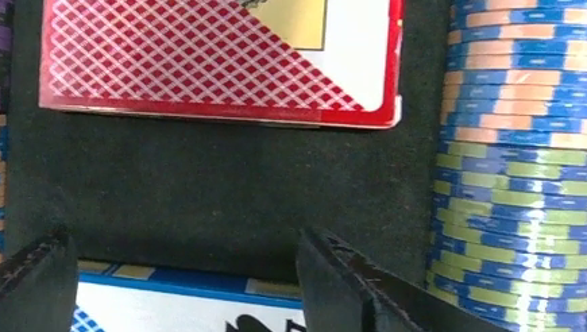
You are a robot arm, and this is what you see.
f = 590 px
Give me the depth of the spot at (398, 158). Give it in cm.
roughly 15.4 cm
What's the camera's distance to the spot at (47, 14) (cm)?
roughly 14.3 cm
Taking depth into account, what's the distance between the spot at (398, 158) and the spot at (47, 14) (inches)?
roughly 3.8 in
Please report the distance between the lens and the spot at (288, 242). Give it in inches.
roughly 6.1 in
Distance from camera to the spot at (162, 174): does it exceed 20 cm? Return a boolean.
false
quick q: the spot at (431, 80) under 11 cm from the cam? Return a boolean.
false
